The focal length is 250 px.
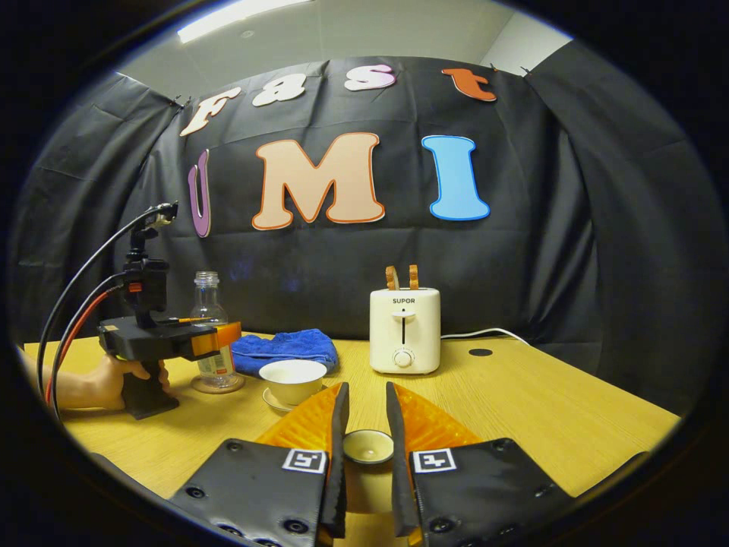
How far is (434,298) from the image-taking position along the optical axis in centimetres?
39.8

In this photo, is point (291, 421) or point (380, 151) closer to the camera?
point (291, 421)

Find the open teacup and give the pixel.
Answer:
(294,378)

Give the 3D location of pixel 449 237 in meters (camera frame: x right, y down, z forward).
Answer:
(0.227, -0.110, 0.611)

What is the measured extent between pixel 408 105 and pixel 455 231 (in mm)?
525

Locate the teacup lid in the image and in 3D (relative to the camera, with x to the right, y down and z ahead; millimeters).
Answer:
(368, 445), at (1, 95, 90)

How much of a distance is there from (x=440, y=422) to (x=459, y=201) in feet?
2.086

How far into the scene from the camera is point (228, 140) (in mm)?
691

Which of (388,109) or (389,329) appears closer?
(389,329)

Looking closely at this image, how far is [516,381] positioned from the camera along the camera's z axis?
31.4cm

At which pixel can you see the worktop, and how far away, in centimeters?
(529,410), 21.6 centimeters

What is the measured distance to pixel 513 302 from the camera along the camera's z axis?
584mm

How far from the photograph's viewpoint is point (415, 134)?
2.034 ft

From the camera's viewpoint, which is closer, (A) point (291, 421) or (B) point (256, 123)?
(A) point (291, 421)

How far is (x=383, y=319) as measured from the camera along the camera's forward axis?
16.38 inches

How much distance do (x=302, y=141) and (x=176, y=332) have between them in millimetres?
712

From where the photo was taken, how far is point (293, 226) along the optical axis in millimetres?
659

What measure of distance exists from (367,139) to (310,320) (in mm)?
645

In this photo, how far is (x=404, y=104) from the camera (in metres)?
0.625

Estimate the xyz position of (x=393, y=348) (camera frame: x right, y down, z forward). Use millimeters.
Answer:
(51, 150, 407)
